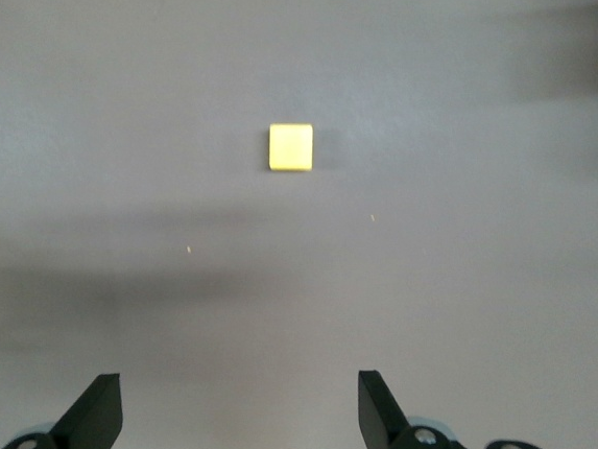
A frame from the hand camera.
- How much farther forward along the gripper's axis is the yellow block at (x=290, y=141) than the fingertips (centimeters)? Leave out the unit.
= 32.4
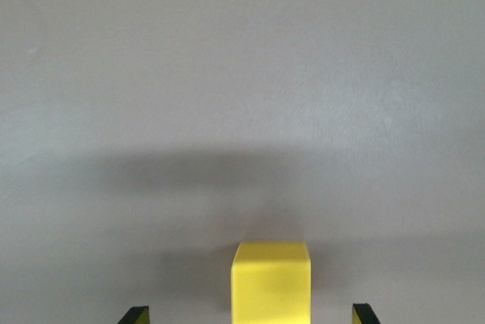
- How much farther forward along the gripper's axis is the yellow block at (x=270, y=275) than the fingertips (centimeters)? Leave out the unit.
= 4.0
